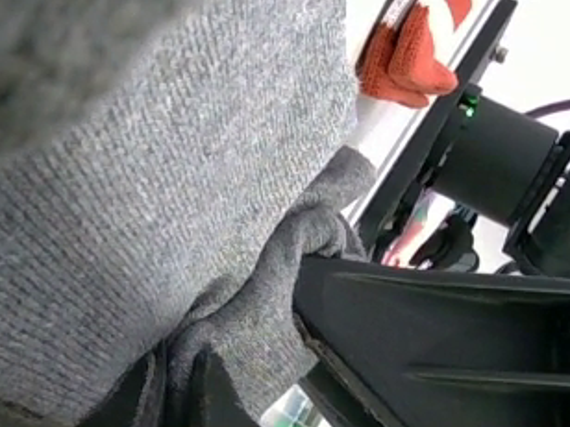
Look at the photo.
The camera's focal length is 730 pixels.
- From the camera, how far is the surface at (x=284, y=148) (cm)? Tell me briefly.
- The surface at (x=284, y=148) sits 14 cm from the camera.
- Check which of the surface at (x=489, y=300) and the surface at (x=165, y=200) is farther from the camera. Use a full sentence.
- For the surface at (x=489, y=300) versus the surface at (x=165, y=200), the deeper object is the surface at (x=489, y=300).
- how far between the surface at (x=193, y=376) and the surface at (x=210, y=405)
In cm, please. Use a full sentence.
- The distance from the surface at (x=193, y=376) to the surface at (x=210, y=405) is 2 cm.
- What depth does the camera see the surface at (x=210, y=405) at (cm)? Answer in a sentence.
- The distance from the camera to the surface at (x=210, y=405) comes out to 11 cm.
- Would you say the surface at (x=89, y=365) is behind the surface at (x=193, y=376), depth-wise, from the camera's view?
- no
